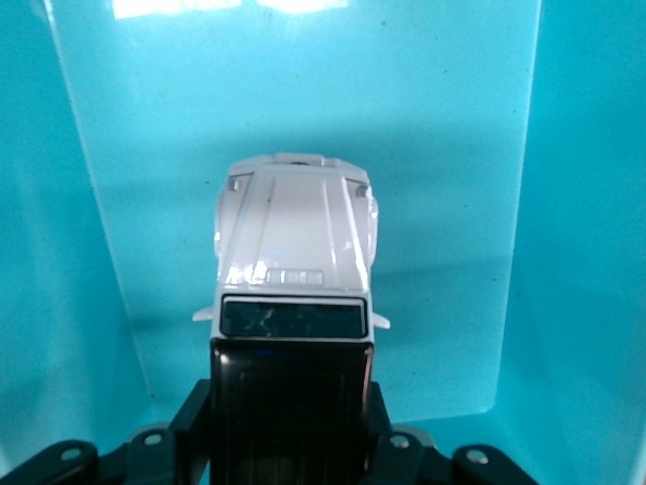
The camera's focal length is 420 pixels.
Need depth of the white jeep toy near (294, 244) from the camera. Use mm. Depth: 126 millimetres.
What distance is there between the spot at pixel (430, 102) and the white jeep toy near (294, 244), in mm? 120 millimetres
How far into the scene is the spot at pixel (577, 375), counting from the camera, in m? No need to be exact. Maybe 0.19 metres.
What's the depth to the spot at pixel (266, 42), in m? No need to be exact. About 0.19 metres from the camera.
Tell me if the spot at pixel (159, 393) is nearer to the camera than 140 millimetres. No.
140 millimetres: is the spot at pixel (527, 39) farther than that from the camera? Yes.
